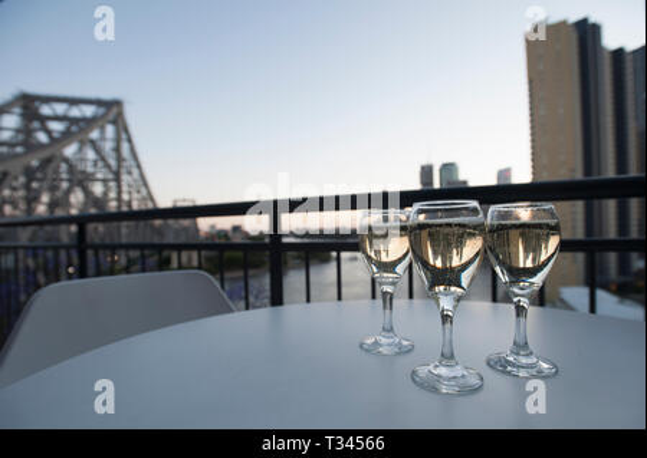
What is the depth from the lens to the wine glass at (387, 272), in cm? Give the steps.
Edge pixels: (386, 209), (386, 355)
True size across the view ≈ 21.4 cm
Size in the image = 355 − 209 = 146 px
Focal length ≈ 380 px
Depth = focal length × true size ÷ size in the image = 380 × 21.4 ÷ 146 = 55.7 cm
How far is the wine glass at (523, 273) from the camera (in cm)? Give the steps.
Edge pixels: (523, 203), (523, 377)
True size across the view ≈ 20.3 cm
Size in the image = 377 − 203 = 174 px
Depth = focal length × true size ÷ size in the image = 380 × 20.3 ÷ 174 = 44.3 cm
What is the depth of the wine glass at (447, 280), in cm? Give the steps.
Edge pixels: (445, 200), (445, 394)
True size across the view ≈ 21.4 cm
Size in the image = 394 − 200 = 194 px
Depth = focal length × true size ÷ size in the image = 380 × 21.4 ÷ 194 = 41.9 cm
